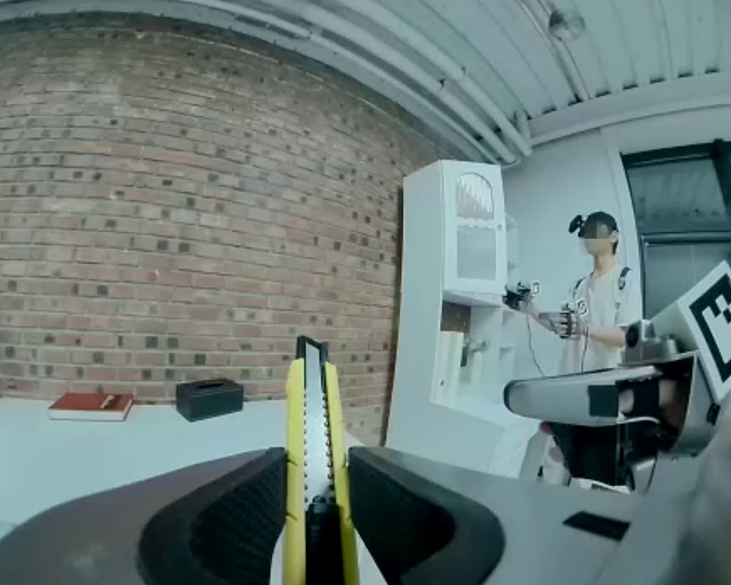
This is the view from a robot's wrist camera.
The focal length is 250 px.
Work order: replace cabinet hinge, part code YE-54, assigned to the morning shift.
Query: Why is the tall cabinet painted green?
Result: The tall cabinet is white, not green.
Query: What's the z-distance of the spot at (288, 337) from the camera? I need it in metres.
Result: 0.985m
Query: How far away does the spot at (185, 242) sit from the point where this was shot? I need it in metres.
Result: 0.754m
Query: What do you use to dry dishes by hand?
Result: A dish towel
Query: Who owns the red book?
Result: Can't tell from the photo
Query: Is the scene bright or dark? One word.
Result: Bright
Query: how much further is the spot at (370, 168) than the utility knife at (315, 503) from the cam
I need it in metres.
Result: 1.248m
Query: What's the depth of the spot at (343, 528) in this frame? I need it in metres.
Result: 0.073m
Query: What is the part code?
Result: YE-54
